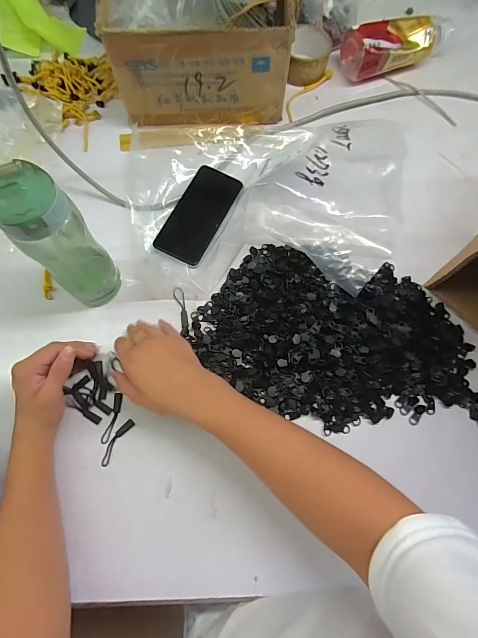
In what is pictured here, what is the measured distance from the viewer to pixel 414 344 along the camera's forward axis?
448mm

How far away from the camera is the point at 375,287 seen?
478mm

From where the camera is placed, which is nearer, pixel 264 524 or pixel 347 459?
pixel 347 459

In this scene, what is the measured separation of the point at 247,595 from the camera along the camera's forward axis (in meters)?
0.374

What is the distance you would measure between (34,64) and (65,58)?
55 mm

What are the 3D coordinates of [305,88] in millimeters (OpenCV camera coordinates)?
(119, -409, 616)

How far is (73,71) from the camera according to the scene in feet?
1.943

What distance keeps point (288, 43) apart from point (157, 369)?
457 mm

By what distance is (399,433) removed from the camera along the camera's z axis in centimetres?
42.9

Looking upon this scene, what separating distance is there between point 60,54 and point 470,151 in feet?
2.376

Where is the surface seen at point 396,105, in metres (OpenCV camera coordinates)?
(0.272, -0.369, 0.601)

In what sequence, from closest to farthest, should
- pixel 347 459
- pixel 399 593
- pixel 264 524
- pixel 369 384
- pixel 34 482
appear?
pixel 399 593, pixel 347 459, pixel 34 482, pixel 264 524, pixel 369 384

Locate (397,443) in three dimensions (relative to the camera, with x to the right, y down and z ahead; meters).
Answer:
(0.196, 0.153, 0.427)

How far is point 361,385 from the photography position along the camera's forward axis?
0.438 m

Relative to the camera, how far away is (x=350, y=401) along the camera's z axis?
433mm

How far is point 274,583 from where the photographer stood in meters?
0.375

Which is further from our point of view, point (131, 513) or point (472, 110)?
point (472, 110)

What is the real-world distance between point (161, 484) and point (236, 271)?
0.290 m

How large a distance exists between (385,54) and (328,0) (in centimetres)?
14.6

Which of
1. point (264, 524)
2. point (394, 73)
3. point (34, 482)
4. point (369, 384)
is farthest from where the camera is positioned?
point (394, 73)

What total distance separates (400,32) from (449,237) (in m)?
0.354

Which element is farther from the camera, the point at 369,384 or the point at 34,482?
the point at 369,384

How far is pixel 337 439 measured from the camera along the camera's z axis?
1.398 feet
